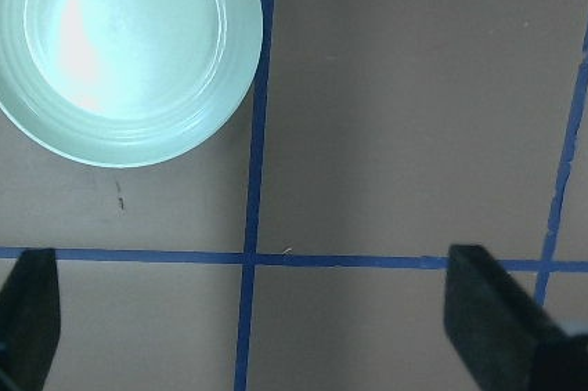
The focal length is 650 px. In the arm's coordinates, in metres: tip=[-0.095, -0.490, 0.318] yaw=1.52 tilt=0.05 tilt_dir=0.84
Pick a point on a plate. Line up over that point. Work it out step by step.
Plate: at (115, 10)
Where the gripper would land: (214, 57)
Gap right in the image ~ -0.069 m
Gap up in the image ~ 0.035 m
Image right, in the arm's axes = (cos(yaw), sin(yaw)) = (cos(1.52), sin(1.52)) = (0.051, 0.999)
Image up, in the arm's axes = (-sin(yaw), cos(yaw)) = (-0.999, 0.051)
Move = gap right * image right + gap up * image up = -0.069 * (0.051, 0.999) + 0.035 * (-0.999, 0.051) = (-0.038, -0.067) m
Target = tip + move = (-0.095, -0.490) + (-0.038, -0.067) = (-0.133, -0.557) m
Distance to move = sqrt((-0.038)**2 + (-0.067)**2) = 0.077 m
Lined up before moving (within 0.02 m)? 0.077 >= 0.02, so no
